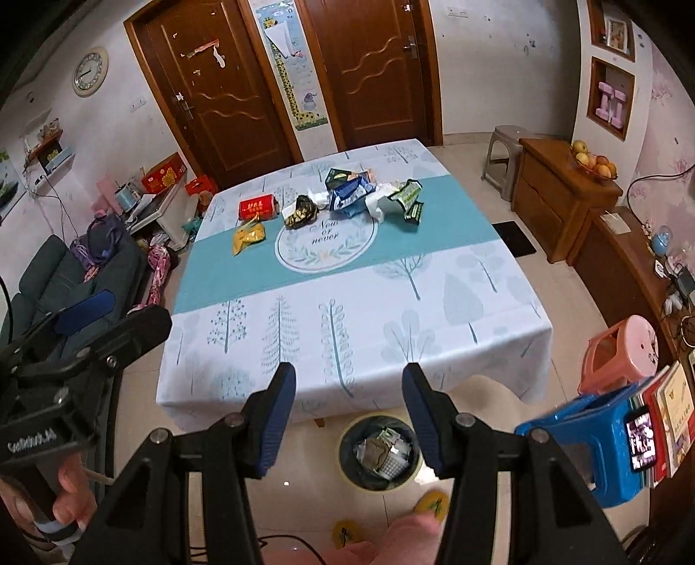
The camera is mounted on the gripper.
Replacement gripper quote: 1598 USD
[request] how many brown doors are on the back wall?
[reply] Two doors
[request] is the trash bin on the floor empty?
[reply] No, there is trash inside it.
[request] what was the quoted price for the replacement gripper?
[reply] 1598 USD
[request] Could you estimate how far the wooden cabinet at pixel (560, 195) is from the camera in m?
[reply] Approximately 0.87 meters
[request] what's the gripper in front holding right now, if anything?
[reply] The gripper in front is open and isn't holding anything.
